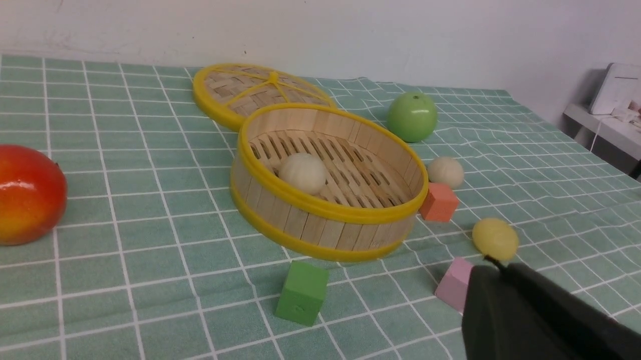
Q1. Quick one: depth of the pink cube at (453,285)? No need to be exact. Reply in plain English.
A1. I'd estimate 43 cm.

Q2. Roughly how far is the pink cube at (453,285) from the yellow bun at (495,239) in the actual scene? No need to be exact. Reply in plain English.
A2. Roughly 11 cm.

Q3. Under 30 cm from the camera, the spot at (141,60)?
A3. no

